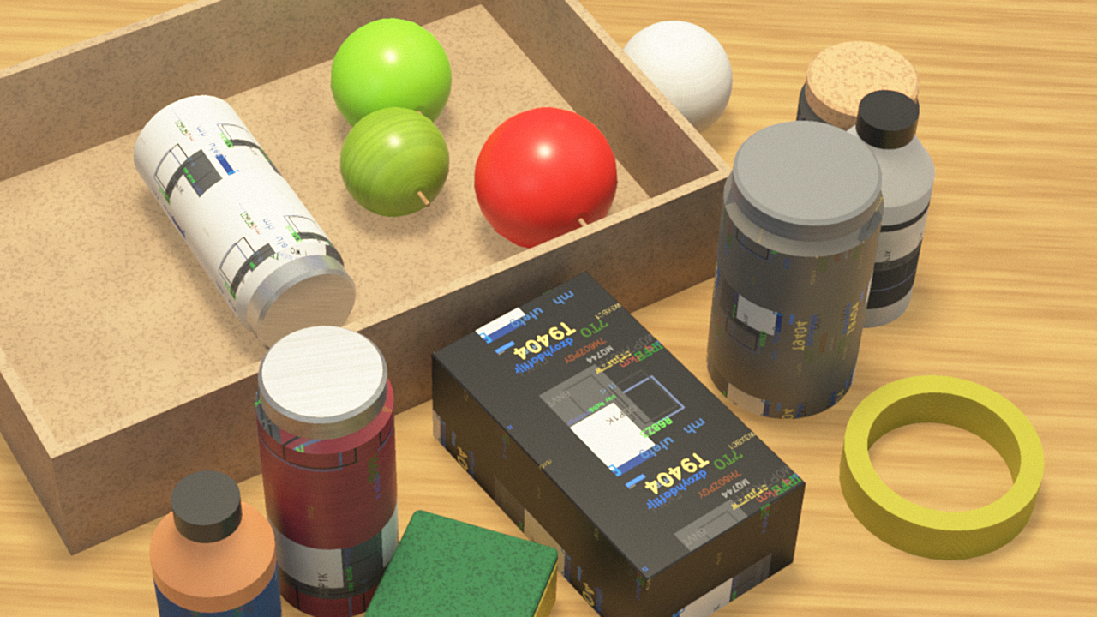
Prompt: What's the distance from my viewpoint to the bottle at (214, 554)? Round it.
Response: around 1.06 metres

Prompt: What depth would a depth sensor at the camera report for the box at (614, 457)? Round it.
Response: around 1.14 metres

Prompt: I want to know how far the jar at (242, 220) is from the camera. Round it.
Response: around 1.24 metres

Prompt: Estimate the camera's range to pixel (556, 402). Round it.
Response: around 1.16 metres

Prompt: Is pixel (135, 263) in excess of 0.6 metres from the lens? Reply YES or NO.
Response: YES

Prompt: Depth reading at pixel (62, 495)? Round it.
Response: around 1.14 metres

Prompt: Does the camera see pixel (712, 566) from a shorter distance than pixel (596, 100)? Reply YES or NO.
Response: YES

